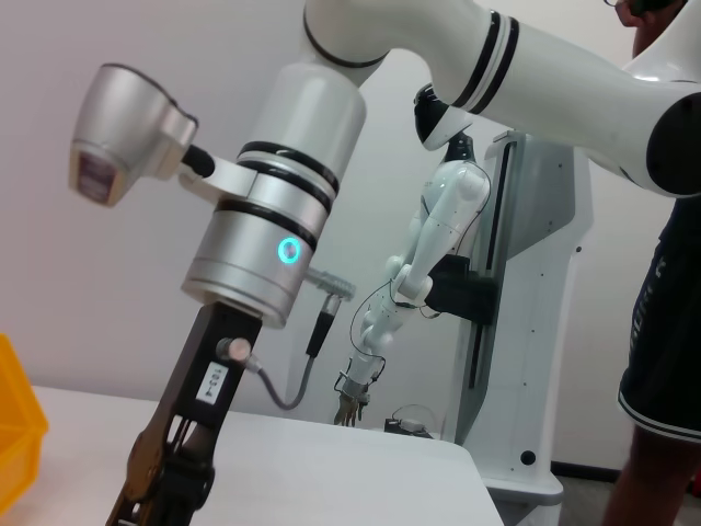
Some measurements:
<question>what is distance between the surface at [20, 466] and the surface at [520, 491]</question>
<answer>About 1752 millimeters</answer>
<question>What distance separates the surface at [391, 95] from the surface at [19, 125]?</question>
<answer>About 1918 millimeters</answer>
<question>am i right that the surface at [574, 214] is further from camera than the surface at [20, 466]
Reply YES or NO.</question>
<answer>YES</answer>
<question>How far away from the viewer does the surface at [253, 100] sit?</question>
<answer>About 751 millimeters</answer>
<question>Tell me the distance between the camera and the surface at [19, 125].</question>
<answer>About 748 millimeters</answer>
